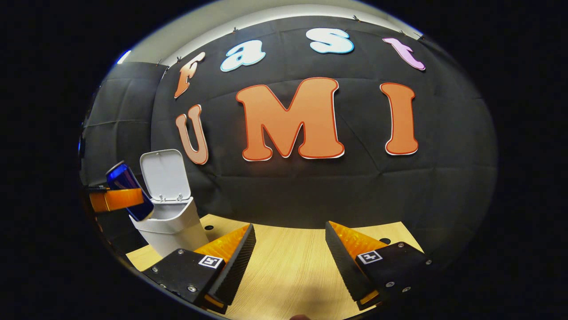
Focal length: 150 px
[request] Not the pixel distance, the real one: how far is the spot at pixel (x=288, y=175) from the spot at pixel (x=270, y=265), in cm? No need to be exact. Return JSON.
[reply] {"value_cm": 38}
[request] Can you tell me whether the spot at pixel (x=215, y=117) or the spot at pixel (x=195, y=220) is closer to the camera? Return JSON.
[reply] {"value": "spot at pixel (x=195, y=220)"}
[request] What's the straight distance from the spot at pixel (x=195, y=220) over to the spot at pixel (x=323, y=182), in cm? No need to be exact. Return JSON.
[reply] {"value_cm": 46}
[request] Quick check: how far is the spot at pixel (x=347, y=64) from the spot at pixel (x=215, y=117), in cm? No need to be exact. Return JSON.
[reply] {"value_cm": 57}
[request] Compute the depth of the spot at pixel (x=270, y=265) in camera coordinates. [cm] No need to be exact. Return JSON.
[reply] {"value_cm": 37}
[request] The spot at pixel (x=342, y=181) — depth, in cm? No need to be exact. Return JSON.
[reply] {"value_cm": 47}
